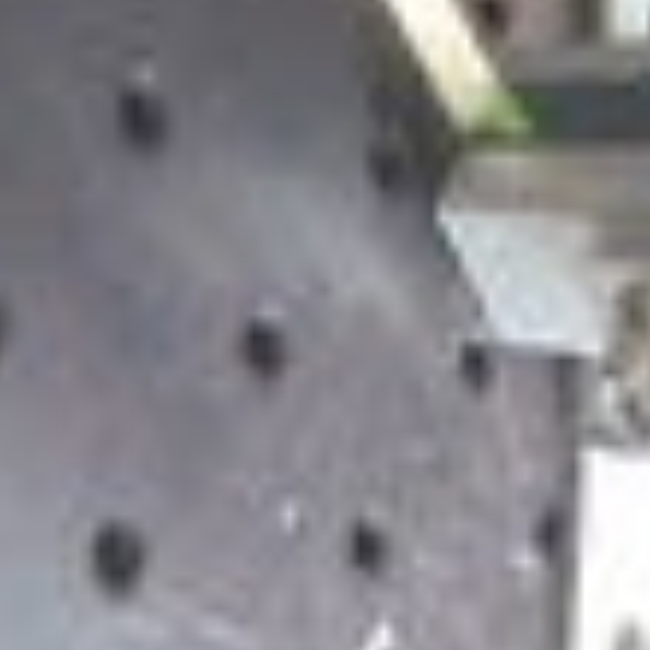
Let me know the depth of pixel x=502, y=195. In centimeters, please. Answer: Roughly 13.6 centimeters.
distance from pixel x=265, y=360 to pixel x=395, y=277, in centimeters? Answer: I get 1.9 centimeters.
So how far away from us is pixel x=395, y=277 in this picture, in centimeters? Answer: Roughly 15.2 centimeters from the viewpoint.
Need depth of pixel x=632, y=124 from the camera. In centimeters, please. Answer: 13.7 centimeters or so.
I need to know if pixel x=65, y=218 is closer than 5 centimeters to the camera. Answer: no
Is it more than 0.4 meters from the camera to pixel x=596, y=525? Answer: no
